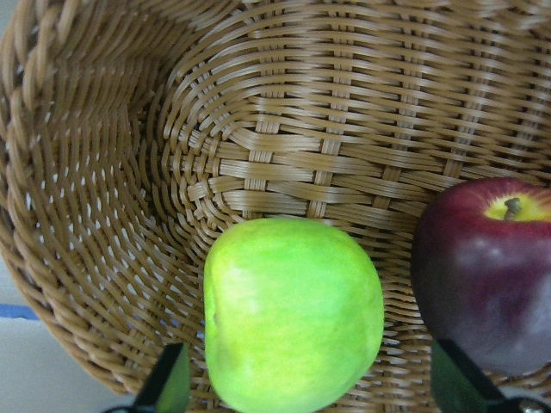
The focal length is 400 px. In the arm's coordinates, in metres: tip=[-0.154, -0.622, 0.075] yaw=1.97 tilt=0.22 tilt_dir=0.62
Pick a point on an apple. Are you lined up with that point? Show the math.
Apple: pixel (295, 311)
Where the gripper would land: (306, 351)
Gap right in the image ≈ -0.005 m
Gap up in the image ≈ 0.019 m
Image right, in the arm's axes = (cos(yaw), sin(yaw)) = (cos(1.97), sin(1.97)) = (-0.389, 0.921)
Image up, in the arm's axes = (-sin(yaw), cos(yaw)) = (-0.921, -0.389)
Move = gap right × image right + gap up × image up = -0.005 × (-0.389, 0.921) + 0.019 × (-0.921, -0.389) = (-0.016, -0.012) m
New position = tip + move = (-0.154, -0.622) + (-0.016, -0.012) = (-0.170, -0.634) m
Distance to move = √((-0.016)² + (-0.012)²) = 0.02000 m
Lined up (within 0.02 m)? 0.02000 ≥ 0.02, so no
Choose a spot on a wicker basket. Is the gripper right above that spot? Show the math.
Wicker basket: pixel (164, 122)
Where the gripper would land: (306, 351)
Gap right in the image ≈ -0.062 m
Gap up in the image ≈ 0.086 m
Image right, in the arm's axes = (cos(yaw), sin(yaw)) = (cos(1.97), sin(1.97)) = (-0.389, 0.921)
Image up, in the arm's axes = (-sin(yaw), cos(yaw)) = (-0.921, -0.389)
Move = gap right × image right + gap up × image up = -0.062 × (-0.389, 0.921) + 0.086 × (-0.921, -0.389) = (-0.055, -0.091) m
New position = tip + move = (-0.154, -0.622) + (-0.055, -0.091) = (-0.209, -0.713) m
Distance to move = √((-0.055)² + (-0.091)²) = 0.106 m
Lined up (within 0.02 m)? 0.106 ≥ 0.02, so no
